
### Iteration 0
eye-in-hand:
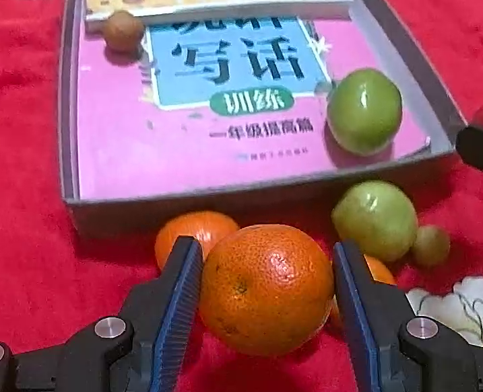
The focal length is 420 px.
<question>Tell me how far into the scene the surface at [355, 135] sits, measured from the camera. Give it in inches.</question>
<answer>8.4 inches.</answer>
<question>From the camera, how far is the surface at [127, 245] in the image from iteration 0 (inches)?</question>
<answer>7.6 inches.</answer>
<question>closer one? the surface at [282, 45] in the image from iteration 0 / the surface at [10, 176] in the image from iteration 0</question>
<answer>The surface at [10, 176] in the image from iteration 0.</answer>

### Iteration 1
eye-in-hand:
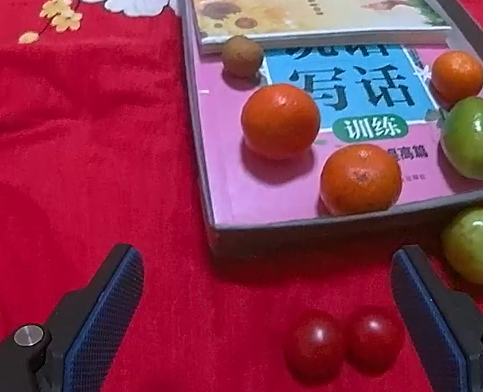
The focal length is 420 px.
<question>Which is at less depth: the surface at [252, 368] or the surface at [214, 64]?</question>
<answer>The surface at [252, 368].</answer>
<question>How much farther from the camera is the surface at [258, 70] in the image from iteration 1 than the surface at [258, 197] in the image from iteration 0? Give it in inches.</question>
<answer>2.9 inches.</answer>
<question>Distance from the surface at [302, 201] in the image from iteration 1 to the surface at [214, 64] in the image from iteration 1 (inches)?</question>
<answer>4.5 inches.</answer>
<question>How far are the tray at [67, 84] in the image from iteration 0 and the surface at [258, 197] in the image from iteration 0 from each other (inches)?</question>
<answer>4.7 inches.</answer>
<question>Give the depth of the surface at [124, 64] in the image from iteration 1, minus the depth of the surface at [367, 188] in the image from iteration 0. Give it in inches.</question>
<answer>2.5 inches.</answer>
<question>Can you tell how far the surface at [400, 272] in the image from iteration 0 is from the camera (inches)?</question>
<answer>8.3 inches.</answer>
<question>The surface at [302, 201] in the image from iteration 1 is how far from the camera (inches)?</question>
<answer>8.6 inches.</answer>
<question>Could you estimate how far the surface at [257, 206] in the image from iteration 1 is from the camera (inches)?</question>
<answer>8.4 inches.</answer>
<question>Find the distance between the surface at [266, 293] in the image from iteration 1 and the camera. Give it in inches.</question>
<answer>7.7 inches.</answer>
